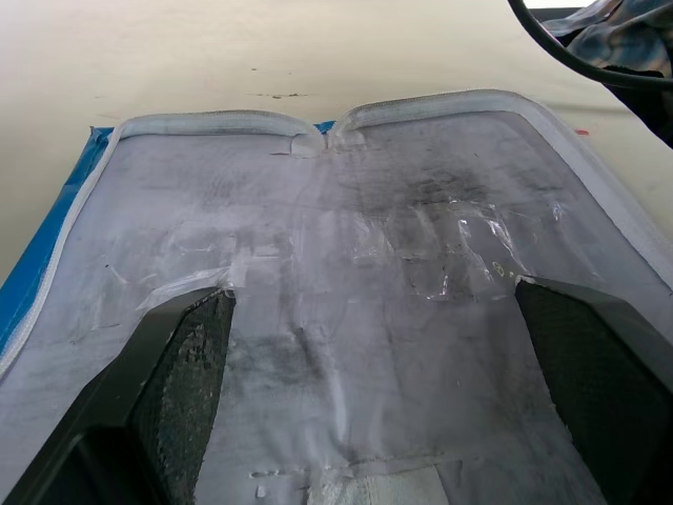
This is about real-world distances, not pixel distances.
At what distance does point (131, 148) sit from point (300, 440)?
0.123 meters

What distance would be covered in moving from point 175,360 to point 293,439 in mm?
31

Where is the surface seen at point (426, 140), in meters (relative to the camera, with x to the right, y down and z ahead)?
(0.033, -0.042, 0.153)

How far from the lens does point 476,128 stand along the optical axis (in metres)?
0.156

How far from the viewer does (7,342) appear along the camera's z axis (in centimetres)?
9.5

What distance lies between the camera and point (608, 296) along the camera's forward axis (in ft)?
0.249

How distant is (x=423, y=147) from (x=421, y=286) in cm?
6.4

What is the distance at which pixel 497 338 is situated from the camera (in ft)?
0.317

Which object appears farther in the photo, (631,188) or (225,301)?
(631,188)

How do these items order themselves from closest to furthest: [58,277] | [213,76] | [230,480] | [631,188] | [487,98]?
[230,480]
[58,277]
[631,188]
[487,98]
[213,76]

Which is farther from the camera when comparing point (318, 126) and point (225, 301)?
point (318, 126)

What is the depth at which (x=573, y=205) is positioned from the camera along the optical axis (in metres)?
0.123

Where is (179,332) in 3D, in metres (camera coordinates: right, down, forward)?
(-0.027, 0.013, 0.071)

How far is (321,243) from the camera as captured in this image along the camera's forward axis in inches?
4.59

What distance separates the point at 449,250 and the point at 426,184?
31mm

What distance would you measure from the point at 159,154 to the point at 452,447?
0.435ft

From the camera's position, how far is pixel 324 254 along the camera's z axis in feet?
0.375

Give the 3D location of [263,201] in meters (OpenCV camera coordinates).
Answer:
(-0.023, -0.017, 0.130)

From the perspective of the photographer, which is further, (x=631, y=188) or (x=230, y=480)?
(x=631, y=188)

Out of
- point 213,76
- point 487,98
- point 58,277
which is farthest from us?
point 213,76

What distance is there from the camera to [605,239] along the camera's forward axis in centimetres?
11.3

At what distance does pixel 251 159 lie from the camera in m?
0.147
